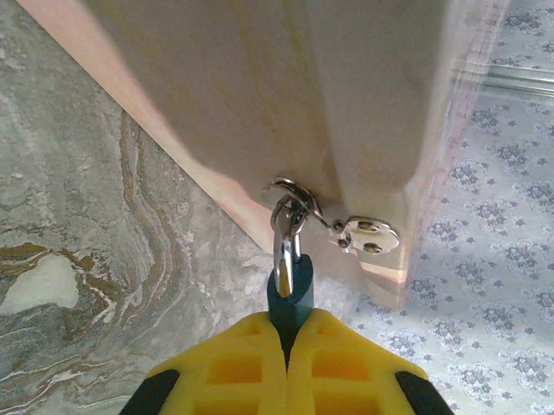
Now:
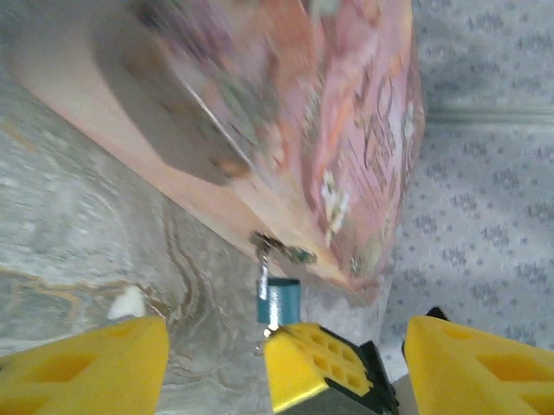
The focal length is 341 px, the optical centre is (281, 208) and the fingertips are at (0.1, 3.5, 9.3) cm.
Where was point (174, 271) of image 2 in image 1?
[134, 231]
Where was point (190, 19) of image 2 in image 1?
out of view
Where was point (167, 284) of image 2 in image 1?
[121, 252]
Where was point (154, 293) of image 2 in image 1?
[97, 266]
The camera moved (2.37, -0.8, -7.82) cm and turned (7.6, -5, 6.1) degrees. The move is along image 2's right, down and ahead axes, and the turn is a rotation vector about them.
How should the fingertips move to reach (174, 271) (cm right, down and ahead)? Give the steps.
In image 1: (134, 231)
Lens distortion: small
With the camera's turn undone = (134, 231) rotated by (-7.6, 5, -6.1) degrees = (171, 289)
Parallax in y = 289 - 271 = 18 px
Pixels from centre = 289 - 208 = 81 px
Depth = (focal length * move down - pixels from centre * move ahead) / parallax = (341 * (-0.8) - 81 * (-7.82)) / 18 = (-272.8 - (-633.42)) / 18 = 360.62 / 18 = 20.0 cm
Right of the camera = (x - centre x) * depth / focal length = (174 - 281) * 20.0 / 341 = -6.3 cm
Down from the camera = (y - centre y) * depth / focal length = (271 - 208) * 20.0 / 341 = 3.7 cm
From the fingertips = (right, down, depth) - fingertips = (-6.3, 3.7, 20.0) - (0.1, 3.5, 9.3) = (-6.4, 0.2, 10.7) cm
Between the fingers? no
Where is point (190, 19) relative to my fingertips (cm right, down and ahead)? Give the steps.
In image 1: out of view, so can't triangulate
Depth: about 7.9 cm
Right of the camera = (x - centre x) * depth / focal length = (190 - 281) * 7.9 / 341 = -2.1 cm
Down from the camera = (y - centre y) * depth / focal length = (19 - 208) * 7.9 / 341 = -4.4 cm
From the fingertips = (right, down, depth) - fingertips = (-2.1, -4.4, 7.9) - (0.1, 3.5, 9.3) = (-2.2, -7.9, -1.4) cm
Between the fingers? no
